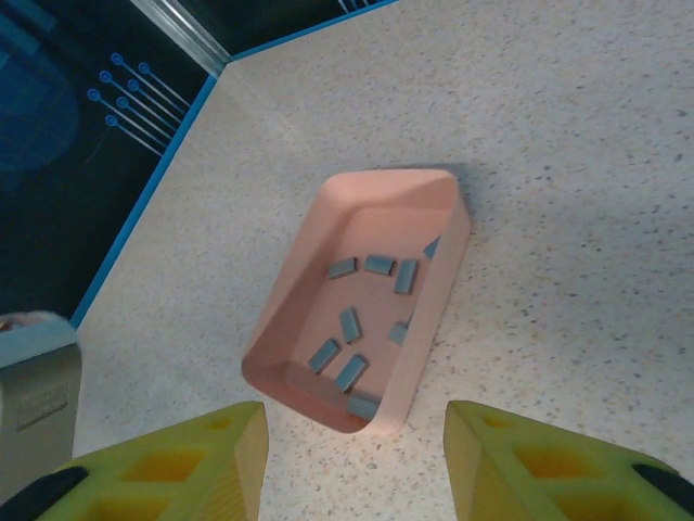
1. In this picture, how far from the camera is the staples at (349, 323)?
321 mm
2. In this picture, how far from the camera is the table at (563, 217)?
268 mm
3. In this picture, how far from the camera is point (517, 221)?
285 mm
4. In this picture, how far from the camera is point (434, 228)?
319 mm
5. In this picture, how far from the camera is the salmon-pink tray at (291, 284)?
341 mm
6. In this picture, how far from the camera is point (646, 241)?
234 mm
